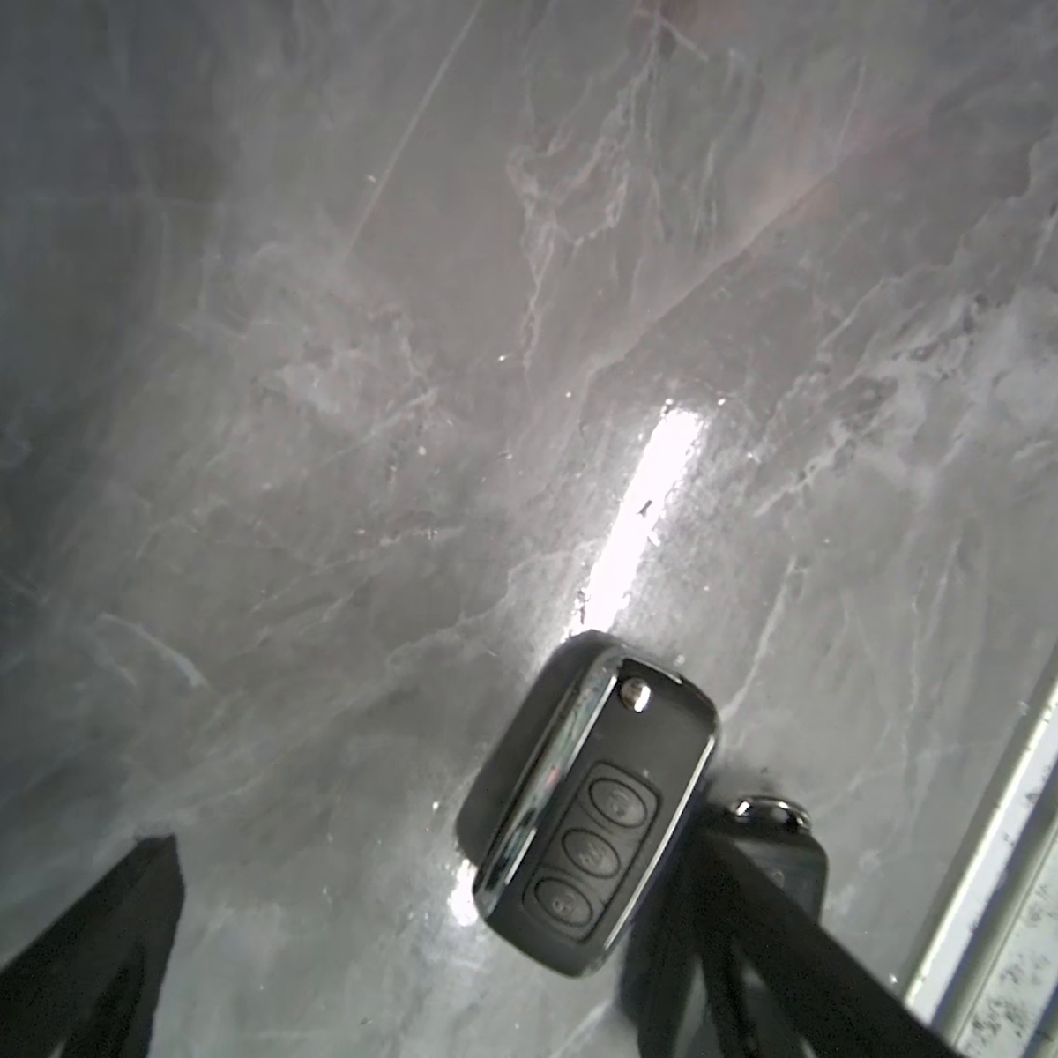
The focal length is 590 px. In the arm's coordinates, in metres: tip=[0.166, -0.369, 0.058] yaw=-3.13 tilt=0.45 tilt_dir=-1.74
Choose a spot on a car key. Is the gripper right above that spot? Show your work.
Car key: at (589, 805)
Spot straight below the gripper: (431, 750)
Error right in the image ≈ 0.033 m
Error up in the image ≈ -0.006 m
Image right, in the arm's axes = (cos(yaw), sin(yaw)) = (cos(-3.13), sin(-3.13)) = (-1.000, -0.012)
Image up, in the arm's axes = (-sin(yaw), cos(yaw)) = (0.012, -1.000)
Move = error right × image right + error up × image up = 0.033 × (-1.000, -0.012) + (-0.006) × (0.012, -1.000) = (-0.033, 0.006) m
Target = tip + move = (0.166, -0.369) + (-0.033, 0.006) = (0.133, -0.363) m
Distance to move = √((-0.033)² + 0.006²) = 0.034 m
Lined up (within 0.02 m)? 0.034 ≥ 0.02, so no
